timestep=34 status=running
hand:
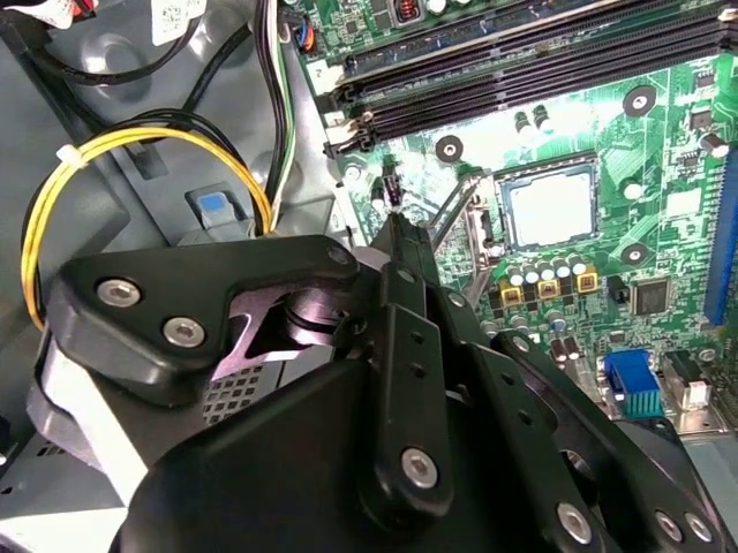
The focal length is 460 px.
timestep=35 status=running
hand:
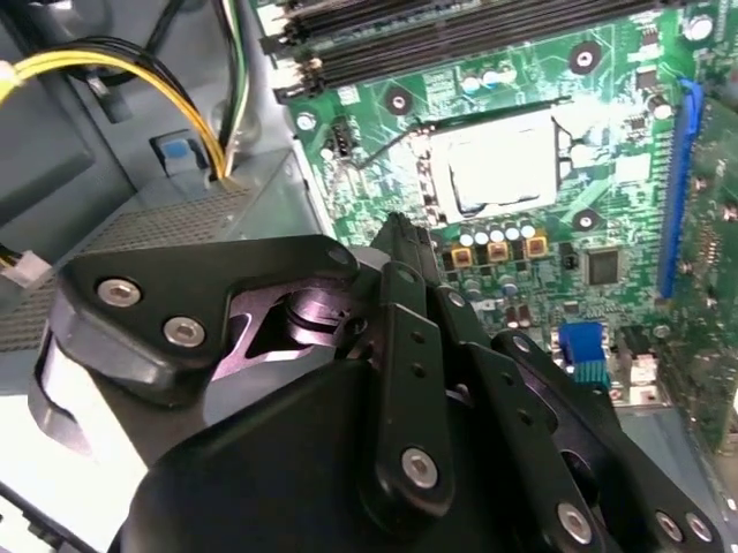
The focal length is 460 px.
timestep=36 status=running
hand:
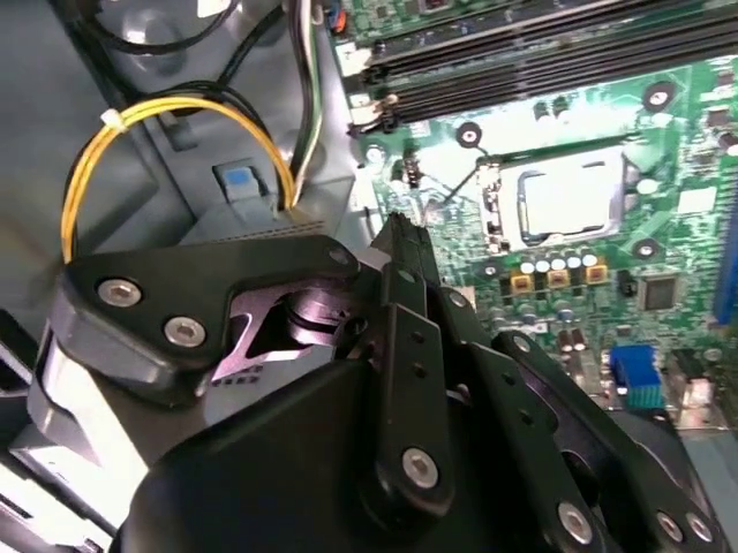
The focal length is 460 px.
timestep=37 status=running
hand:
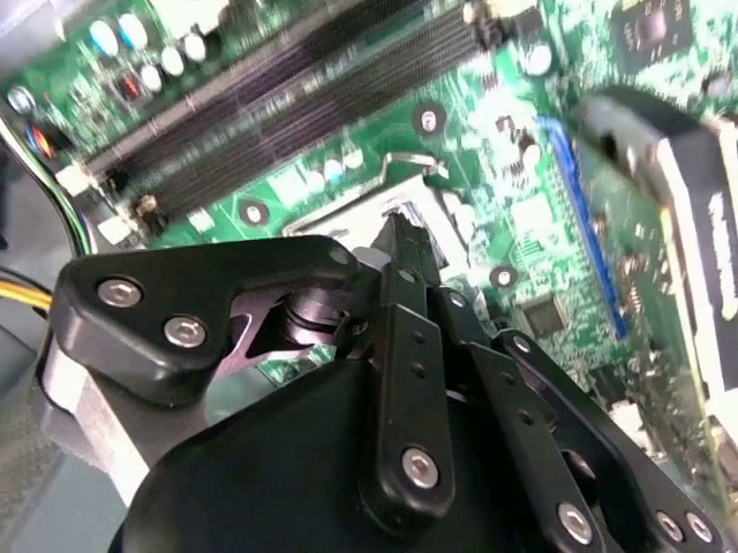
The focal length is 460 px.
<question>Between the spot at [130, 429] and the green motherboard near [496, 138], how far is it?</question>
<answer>Roughly 14.3 centimetres in a straight line.</answer>
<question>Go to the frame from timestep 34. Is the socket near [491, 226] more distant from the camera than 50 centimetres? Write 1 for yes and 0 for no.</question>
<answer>0</answer>
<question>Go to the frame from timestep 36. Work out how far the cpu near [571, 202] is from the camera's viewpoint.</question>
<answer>It's about 20.9 centimetres away.</answer>
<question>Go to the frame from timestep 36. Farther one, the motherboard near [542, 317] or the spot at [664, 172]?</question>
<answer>The more distant is the motherboard near [542, 317].</answer>
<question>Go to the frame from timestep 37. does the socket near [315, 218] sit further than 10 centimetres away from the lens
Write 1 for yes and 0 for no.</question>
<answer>1</answer>
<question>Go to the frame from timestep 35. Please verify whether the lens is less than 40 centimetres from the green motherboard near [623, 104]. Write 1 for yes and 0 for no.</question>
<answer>1</answer>
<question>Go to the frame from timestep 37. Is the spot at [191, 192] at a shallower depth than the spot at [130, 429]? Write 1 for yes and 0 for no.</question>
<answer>0</answer>
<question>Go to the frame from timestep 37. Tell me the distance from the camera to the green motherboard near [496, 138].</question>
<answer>Roughly 16.1 centimetres.</answer>
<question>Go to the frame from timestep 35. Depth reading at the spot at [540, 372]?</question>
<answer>Depth: 11.1 centimetres.</answer>
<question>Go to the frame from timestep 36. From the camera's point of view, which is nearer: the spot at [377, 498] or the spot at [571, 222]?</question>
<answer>The spot at [377, 498] is in front.</answer>
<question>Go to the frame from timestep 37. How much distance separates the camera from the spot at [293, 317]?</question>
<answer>Estimated at 11.2 centimetres.</answer>
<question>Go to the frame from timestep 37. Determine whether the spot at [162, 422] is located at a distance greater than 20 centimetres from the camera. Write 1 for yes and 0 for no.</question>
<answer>0</answer>
